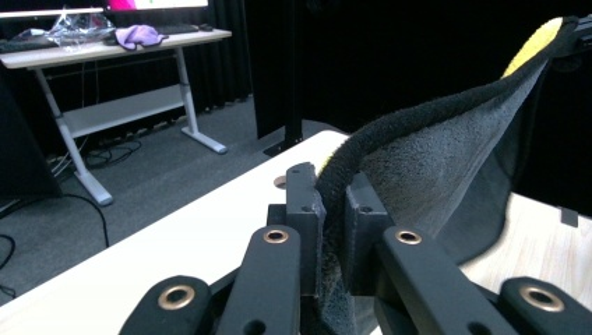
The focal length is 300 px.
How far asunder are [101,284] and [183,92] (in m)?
2.054

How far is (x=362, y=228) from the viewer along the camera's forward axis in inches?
2.92

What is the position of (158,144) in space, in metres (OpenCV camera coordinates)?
(-1.097, -0.186, 2.408)

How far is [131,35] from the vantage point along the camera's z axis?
153.2 centimetres

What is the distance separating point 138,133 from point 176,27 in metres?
1.006

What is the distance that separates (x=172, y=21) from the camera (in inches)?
93.19

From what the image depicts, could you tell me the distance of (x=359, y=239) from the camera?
0.246 feet

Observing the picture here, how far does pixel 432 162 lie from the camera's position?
0.398 ft

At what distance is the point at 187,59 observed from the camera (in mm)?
2648

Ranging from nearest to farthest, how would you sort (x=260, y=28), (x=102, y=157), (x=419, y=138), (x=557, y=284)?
(x=419, y=138) → (x=557, y=284) → (x=260, y=28) → (x=102, y=157)

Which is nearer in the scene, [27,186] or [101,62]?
[27,186]

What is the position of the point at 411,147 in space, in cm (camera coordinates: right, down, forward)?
(4.1, -0.7, 10.9)

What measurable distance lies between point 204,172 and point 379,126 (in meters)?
2.057

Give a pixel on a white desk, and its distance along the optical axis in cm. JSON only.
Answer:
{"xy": [105, 45], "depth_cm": 152.5}

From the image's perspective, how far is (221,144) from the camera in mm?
2285

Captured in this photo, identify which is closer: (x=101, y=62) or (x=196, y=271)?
(x=196, y=271)

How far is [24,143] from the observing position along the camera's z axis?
4.450 ft

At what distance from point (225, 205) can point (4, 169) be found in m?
1.545

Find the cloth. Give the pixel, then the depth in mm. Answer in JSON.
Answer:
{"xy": [447, 168], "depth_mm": 133}
